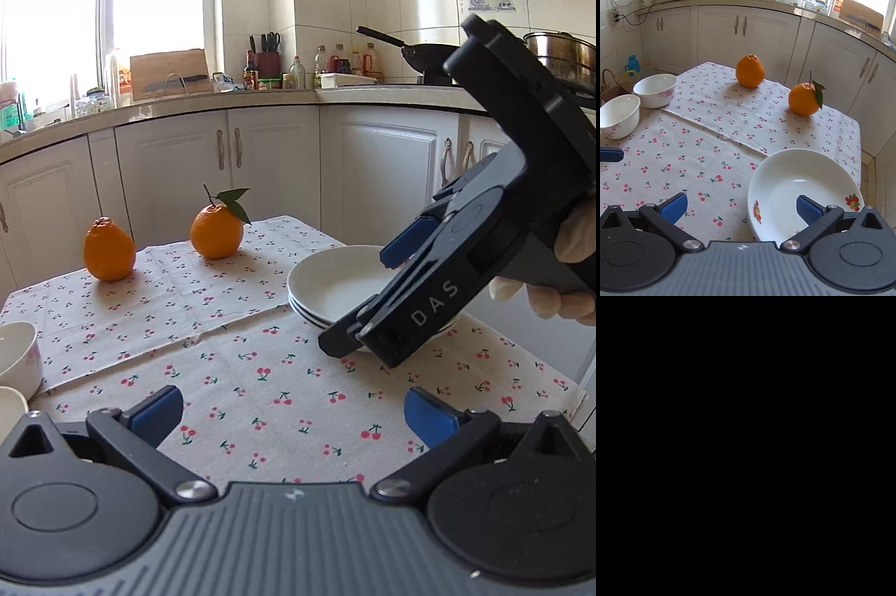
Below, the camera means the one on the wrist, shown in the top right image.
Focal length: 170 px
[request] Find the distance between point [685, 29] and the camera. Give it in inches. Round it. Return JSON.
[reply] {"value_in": 42}
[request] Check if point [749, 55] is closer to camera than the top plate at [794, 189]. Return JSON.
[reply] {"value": false}
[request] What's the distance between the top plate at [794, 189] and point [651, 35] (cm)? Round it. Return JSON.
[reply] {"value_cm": 186}
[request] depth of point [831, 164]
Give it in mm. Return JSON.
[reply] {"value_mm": 253}
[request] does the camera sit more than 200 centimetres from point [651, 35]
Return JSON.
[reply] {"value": false}
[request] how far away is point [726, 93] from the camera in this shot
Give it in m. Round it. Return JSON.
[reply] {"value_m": 0.43}
